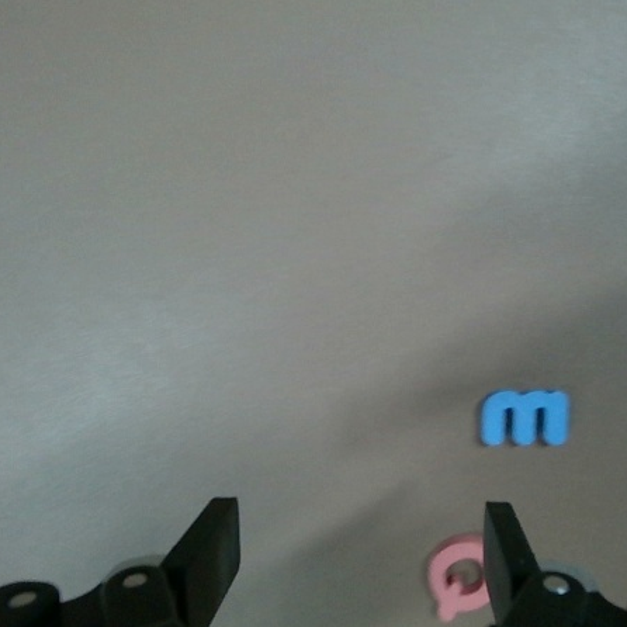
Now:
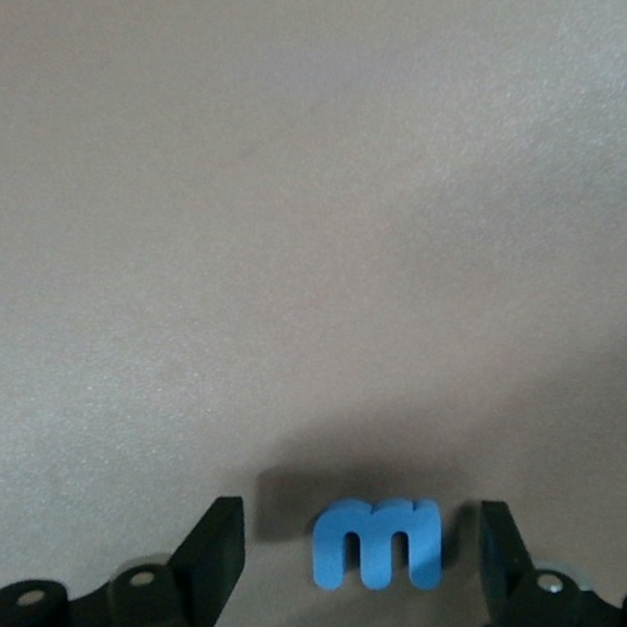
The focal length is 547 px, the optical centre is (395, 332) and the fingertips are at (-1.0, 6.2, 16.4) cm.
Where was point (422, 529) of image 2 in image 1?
[556, 406]
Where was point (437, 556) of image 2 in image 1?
[564, 422]
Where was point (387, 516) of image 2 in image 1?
[533, 397]
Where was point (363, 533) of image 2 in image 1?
[517, 408]
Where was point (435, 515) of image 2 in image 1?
[562, 396]
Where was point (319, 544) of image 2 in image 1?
[489, 416]
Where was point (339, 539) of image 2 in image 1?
[500, 413]
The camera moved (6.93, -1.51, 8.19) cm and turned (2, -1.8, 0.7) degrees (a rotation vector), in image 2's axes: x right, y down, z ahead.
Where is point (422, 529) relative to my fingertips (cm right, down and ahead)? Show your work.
Same point in image 1: (556, 406)
Lens distortion: small
Without the rotation = (556, 406) rotated by (-2, 1.8, -0.7) degrees = (577, 424)
Parallax in x = 577 - 422 = 155 px
Pixels from centre = 577 - 395 = 182 px
Depth = (focal length × move right - pixels from centre × move ahead) / parallax = (547 × 6.93 - 182 × 8.19) / 155 = (3790.71 - 1490.58) / 155 = 2300.13 / 155 = 14.8 cm
Right of the camera = (x - centre x) × depth / focal length = (422 - 395) × 14.8 / 547 = 0.7 cm
Down from the camera = (y - centre y) × depth / focal length = (529 - 332) × 14.8 / 547 = 5.3 cm
From the fingertips = (right, down, depth) - fingertips = (0.7, 5.3, 14.8) - (-1.0, 6.2, 16.4) = (1.7, -0.9, -1.6) cm
If I closed now, would that point be between the fingertips? yes
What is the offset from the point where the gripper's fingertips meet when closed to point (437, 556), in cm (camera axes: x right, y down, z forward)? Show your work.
Same point in image 1: (564, 422)
Lens distortion: small
Without the rotation = (564, 422) rotated by (-2, 1.8, -0.7) degrees = (585, 441)
Parallax in x = 585 - 437 = 148 px
Pixels from centre = 585 - 395 = 190 px
Depth = (focal length × move right - pixels from centre × move ahead) / parallax = (547 × 6.93 - 190 × 8.19) / 148 = (3790.71 - 1556.1) / 148 = 2234.61 / 148 = 15.1 cm
Right of the camera = (x - centre x) × depth / focal length = (437 - 395) × 15.1 / 547 = 1.2 cm
Down from the camera = (y - centre y) × depth / focal length = (556 - 332) × 15.1 / 547 = 6.2 cm
From the fingertips = (right, down, depth) - fingertips = (1.2, 6.2, 15.1) - (-1.0, 6.2, 16.4) = (2.2, 0.0, -1.3) cm
If I closed now, would that point be between the fingertips? maybe
